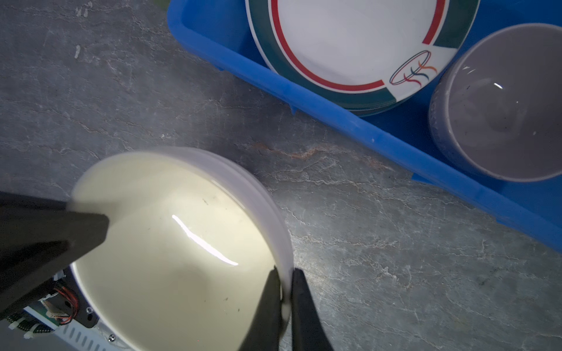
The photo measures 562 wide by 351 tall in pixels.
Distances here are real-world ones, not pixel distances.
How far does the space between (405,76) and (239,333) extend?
22.8 centimetres

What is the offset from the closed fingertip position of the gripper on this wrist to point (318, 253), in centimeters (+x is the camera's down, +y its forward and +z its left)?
(4.9, 15.4, -4.4)

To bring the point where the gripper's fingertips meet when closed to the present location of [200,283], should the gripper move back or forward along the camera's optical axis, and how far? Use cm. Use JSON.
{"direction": "forward", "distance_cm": 4.2}

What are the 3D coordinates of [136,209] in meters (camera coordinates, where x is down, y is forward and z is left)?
(0.023, 0.118, 0.089)

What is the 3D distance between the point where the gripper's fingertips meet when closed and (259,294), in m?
0.04

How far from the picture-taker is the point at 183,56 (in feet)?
0.82

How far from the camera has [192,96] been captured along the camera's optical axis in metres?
0.25

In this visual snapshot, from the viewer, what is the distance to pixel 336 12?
0.19 metres

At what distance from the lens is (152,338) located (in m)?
0.11

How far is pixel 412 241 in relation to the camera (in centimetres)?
23.6

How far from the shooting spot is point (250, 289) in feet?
0.41

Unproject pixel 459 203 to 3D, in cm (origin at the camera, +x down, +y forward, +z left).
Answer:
(3.7, 22.8, -20.2)

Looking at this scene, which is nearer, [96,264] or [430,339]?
[96,264]

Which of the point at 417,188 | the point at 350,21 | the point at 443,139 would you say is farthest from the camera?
the point at 417,188

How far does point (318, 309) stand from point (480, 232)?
0.21m

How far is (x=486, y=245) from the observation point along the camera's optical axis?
22.7cm

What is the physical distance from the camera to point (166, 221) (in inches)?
5.17

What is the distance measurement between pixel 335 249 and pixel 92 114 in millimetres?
367

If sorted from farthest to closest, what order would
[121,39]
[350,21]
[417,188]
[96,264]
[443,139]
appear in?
[121,39], [417,188], [350,21], [443,139], [96,264]

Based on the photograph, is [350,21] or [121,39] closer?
[350,21]

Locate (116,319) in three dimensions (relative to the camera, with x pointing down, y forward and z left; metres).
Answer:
(0.079, 0.111, 0.095)

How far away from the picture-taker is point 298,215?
0.25 metres

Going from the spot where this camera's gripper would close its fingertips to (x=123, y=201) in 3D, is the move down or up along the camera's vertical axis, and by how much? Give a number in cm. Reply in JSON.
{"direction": "up", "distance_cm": 3.3}

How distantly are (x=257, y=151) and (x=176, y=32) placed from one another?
134 mm

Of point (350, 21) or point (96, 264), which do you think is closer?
point (96, 264)

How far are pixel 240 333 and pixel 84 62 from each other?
366 mm

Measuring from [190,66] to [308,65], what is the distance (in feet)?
0.51
